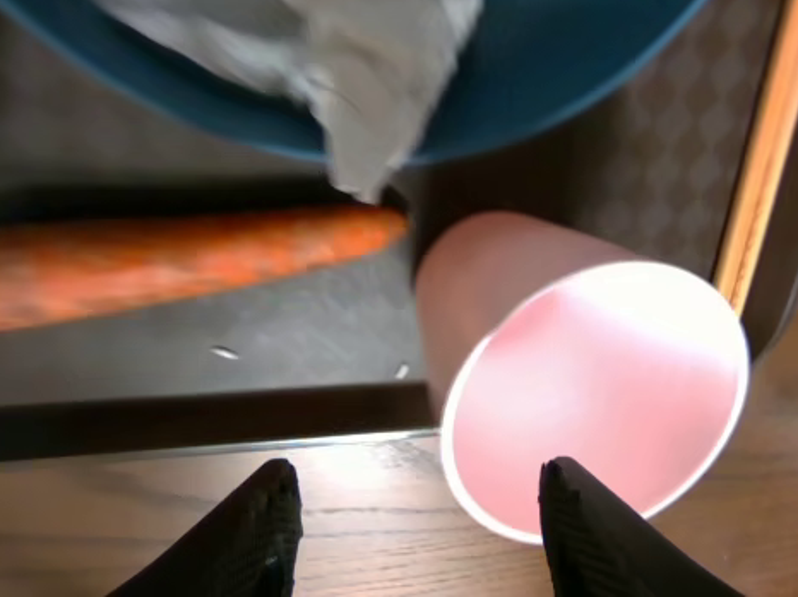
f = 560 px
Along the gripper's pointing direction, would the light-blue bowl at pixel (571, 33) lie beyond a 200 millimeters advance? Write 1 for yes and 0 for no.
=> 0
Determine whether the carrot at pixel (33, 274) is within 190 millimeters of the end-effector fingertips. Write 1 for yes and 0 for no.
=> 1
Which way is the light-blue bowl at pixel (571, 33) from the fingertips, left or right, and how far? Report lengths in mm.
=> Right by 40 millimeters.
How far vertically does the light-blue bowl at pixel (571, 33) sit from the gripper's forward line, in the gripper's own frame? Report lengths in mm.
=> Up by 69 millimeters.
